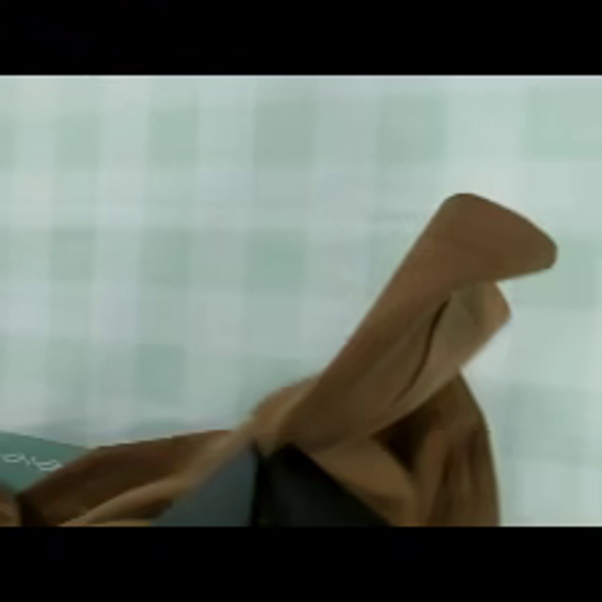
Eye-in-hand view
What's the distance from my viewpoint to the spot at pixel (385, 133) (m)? 0.366
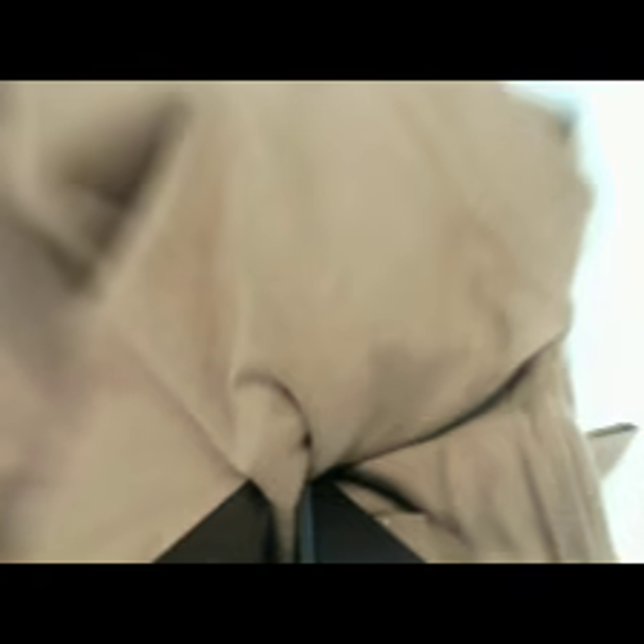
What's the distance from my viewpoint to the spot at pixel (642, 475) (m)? 0.218
